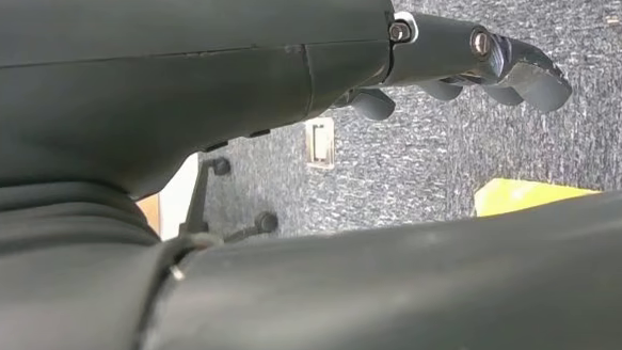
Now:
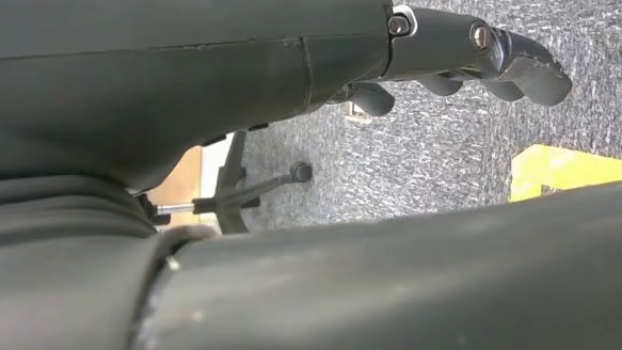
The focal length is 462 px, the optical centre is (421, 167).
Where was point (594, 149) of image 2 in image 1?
[550, 179]
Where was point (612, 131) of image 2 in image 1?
[565, 161]
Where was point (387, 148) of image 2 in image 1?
[352, 192]
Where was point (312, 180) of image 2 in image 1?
[278, 230]
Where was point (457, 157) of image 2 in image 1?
[421, 196]
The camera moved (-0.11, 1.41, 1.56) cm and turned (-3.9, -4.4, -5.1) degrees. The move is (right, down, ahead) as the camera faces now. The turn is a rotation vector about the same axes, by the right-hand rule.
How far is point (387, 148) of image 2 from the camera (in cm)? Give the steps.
Same point in image 1: (352, 192)
Lens distortion: small
Corrected for the turn = (352, 192) rotated by (3.9, 4.4, 5.1) degrees = (387, 156)
Shift in y = 156 - 148 = 8 px, too small to triangulate
Depth by eye ≈ 88.7 cm
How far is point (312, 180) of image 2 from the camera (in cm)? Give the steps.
Same point in image 1: (278, 230)
Lens distortion: small
Corrected for the turn = (278, 230) rotated by (3.9, 4.4, 5.1) degrees = (313, 186)
Shift in y = 186 - 180 = 6 px, too small to triangulate
Depth by eye ≈ 111.3 cm
